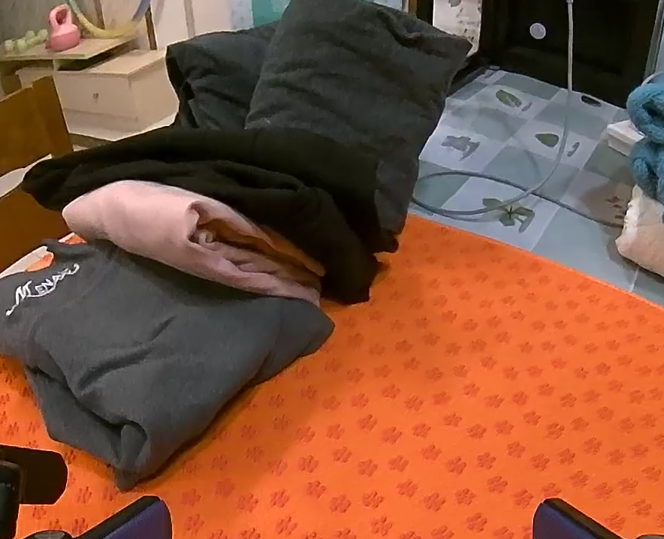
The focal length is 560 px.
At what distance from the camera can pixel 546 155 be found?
0.625m

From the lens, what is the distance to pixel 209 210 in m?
0.320

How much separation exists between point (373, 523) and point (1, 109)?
2.077 ft

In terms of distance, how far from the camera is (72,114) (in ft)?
9.508

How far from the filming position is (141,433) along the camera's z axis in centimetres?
27.4

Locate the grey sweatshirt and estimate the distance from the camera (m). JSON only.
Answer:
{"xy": [149, 348], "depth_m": 0.317}

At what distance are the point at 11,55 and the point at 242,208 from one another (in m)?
3.614

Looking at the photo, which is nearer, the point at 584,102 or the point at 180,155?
the point at 180,155

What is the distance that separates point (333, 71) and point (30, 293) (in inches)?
10.60

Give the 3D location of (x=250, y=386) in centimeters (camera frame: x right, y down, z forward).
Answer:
(-5.4, 7.6, 36.2)

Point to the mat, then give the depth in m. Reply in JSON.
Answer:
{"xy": [517, 401], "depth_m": 0.344}

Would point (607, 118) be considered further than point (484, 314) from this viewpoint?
Yes

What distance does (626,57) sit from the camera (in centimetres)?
73.7

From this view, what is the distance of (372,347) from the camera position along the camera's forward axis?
1.269 feet

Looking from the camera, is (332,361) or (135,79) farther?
(135,79)

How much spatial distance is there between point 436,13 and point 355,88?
0.374 m

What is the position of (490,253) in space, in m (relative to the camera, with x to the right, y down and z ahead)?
(0.135, -0.016, 0.470)

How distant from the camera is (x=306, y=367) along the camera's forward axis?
0.375m

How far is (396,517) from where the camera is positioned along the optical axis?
0.932 feet
